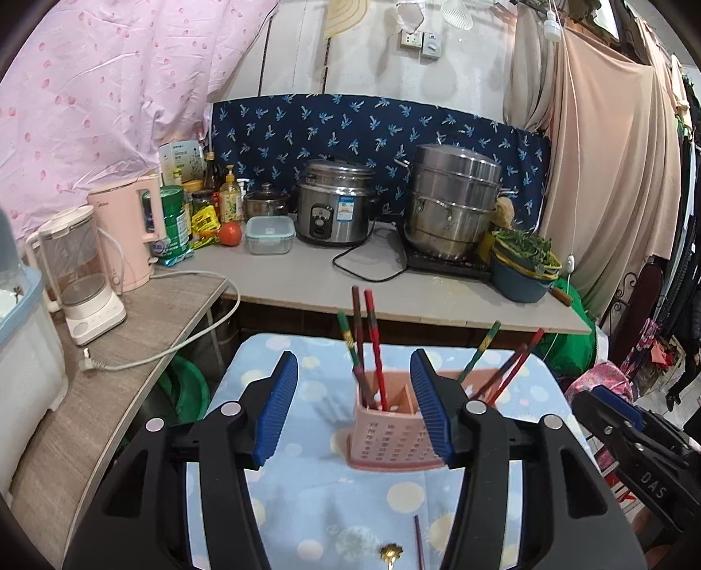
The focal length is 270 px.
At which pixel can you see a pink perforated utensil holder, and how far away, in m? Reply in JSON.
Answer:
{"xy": [392, 440], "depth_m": 0.270}

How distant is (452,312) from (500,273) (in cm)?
23.3

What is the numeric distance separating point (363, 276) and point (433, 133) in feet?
2.133

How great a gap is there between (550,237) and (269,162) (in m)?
1.229

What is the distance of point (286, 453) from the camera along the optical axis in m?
0.322

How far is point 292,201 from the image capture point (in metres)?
1.084

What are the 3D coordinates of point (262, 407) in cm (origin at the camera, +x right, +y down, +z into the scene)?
(-2.8, 3.9, 7.8)

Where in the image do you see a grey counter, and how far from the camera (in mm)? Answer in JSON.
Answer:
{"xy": [396, 289], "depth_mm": 682}

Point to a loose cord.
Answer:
(166, 351)

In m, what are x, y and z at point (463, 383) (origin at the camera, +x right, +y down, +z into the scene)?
(0.144, 0.127, 0.311)

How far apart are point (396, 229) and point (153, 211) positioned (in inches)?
35.39

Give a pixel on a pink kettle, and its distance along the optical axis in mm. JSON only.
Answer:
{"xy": [126, 236], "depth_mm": 439}

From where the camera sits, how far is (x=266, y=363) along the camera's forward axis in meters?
0.473

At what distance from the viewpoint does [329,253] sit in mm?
824

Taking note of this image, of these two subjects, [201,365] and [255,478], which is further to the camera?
[201,365]

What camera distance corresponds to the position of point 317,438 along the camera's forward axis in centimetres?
35.0

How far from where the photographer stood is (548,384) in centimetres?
45.2

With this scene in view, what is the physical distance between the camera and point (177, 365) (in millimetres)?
605

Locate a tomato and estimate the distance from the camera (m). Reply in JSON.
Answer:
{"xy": [230, 233], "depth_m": 0.776}

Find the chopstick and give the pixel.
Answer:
(418, 542)

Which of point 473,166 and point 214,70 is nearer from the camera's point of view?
point 473,166

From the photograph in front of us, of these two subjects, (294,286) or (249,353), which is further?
(294,286)

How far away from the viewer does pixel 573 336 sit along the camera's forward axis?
0.724 meters
